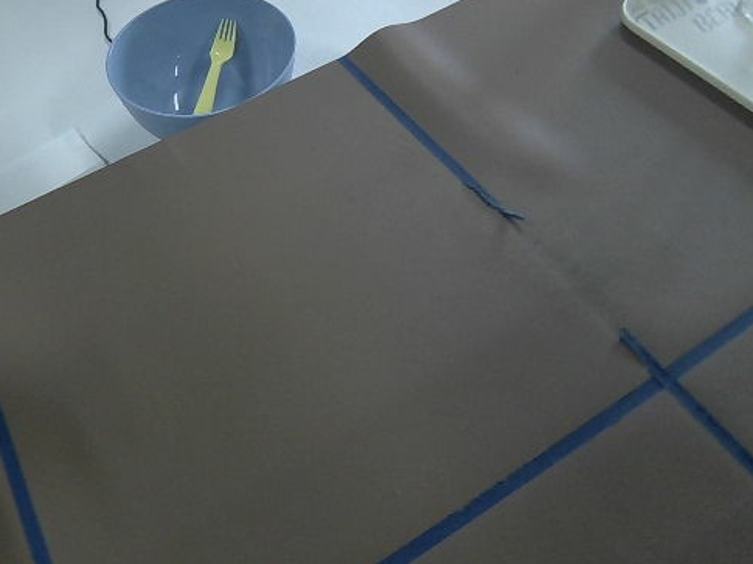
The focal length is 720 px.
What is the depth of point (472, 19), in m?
0.717
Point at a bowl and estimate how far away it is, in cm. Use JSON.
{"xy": [160, 53], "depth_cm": 79.0}
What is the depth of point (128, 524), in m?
0.450
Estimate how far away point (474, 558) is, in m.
0.422
